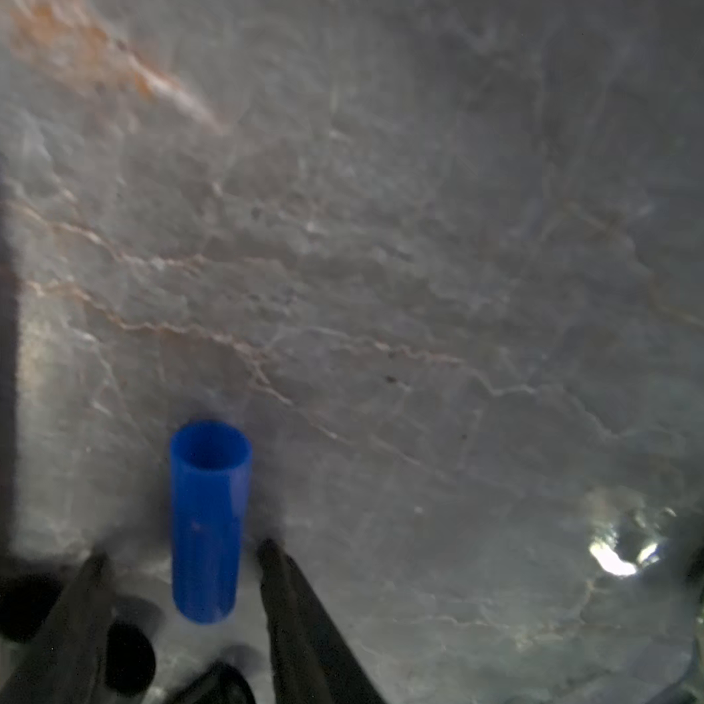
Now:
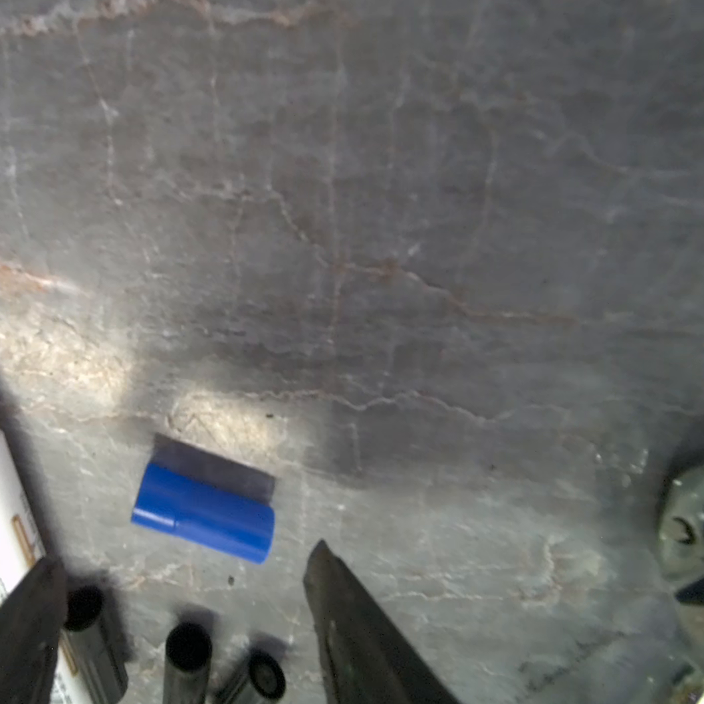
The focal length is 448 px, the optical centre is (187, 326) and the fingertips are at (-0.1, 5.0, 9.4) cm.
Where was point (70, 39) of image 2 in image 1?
out of view
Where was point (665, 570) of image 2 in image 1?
[703, 615]
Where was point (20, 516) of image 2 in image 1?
out of view
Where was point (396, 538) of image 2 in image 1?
[458, 554]
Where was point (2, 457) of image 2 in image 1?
out of view
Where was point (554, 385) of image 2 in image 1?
[687, 409]
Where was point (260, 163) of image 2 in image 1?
[543, 19]
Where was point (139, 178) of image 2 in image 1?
out of view
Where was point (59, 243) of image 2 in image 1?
[208, 24]
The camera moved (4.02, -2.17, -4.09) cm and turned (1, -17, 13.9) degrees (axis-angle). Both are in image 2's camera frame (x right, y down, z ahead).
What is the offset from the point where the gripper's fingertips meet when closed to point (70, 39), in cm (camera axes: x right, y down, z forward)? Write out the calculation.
In image 1: out of view, so can't triangulate
Depth ≈ 8.6 cm
Right of the camera ≈ -2.3 cm
Down from the camera ≈ -5.2 cm
From the fingertips = (right, down, depth) - fingertips = (-2.3, -5.2, 8.6) - (-0.1, 5.0, 9.4) = (-2.2, -10.2, -0.8) cm
Would closing now pinch that exact spot? no
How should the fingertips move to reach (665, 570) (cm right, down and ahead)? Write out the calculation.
In image 1: (703, 615)
Lens distortion: small
Corrected for the turn = (703, 615) rotated by (-1, 17, -13.9) degrees = (1331, 578)
Parallax in x = 1331 - 665 = 666 px
Pixels from centre = 1331 - 187 = 1144 px
Depth = (focal length * move right - pixels from centre * move ahead) / parallax = (448 * 4.02 - 1144 * (-4.09)) / 666 = (1800.96 - (-4678.96)) / 666 = 6479.92 / 666 = 9.7 cm
Right of the camera ≈ 10.4 cm
Down from the camera ≈ 5.0 cm
From the fingertips = (right, down, depth) - fingertips = (10.4, 5.0, 9.7) - (-0.1, 5.0, 9.4) = (10.5, 0.0, 0.3) cm
Would closing now pinch that exact spot? no
